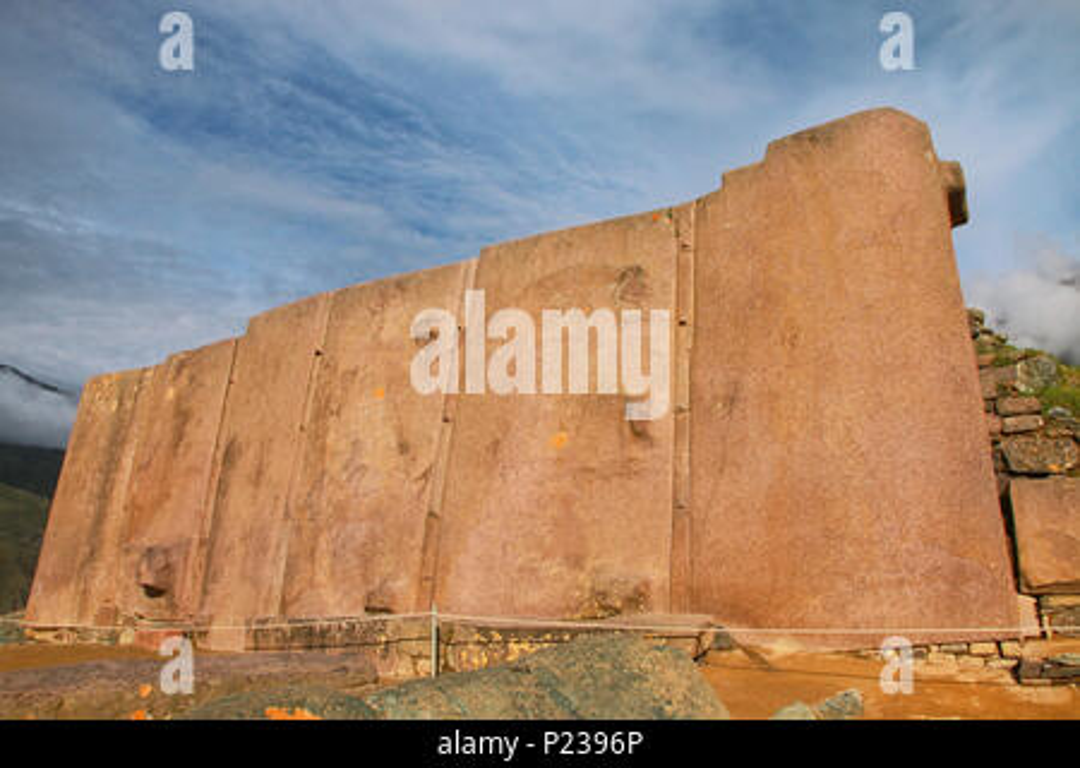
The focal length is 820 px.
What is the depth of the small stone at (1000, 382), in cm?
472.3
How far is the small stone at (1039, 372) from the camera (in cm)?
462.1
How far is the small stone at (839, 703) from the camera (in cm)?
324.7
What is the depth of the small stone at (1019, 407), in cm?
456.6
